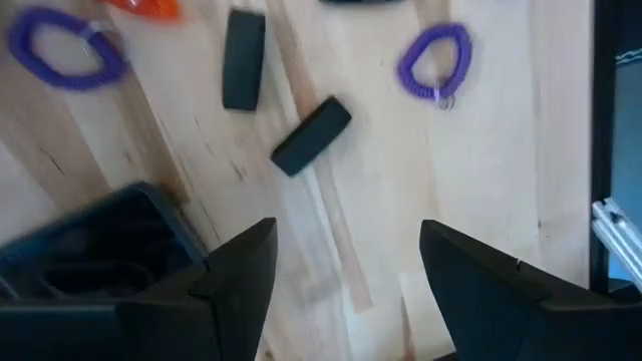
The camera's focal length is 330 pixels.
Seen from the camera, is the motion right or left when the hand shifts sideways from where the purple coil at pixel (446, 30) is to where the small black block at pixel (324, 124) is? left
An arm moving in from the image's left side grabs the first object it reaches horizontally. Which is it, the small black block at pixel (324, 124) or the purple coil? the small black block
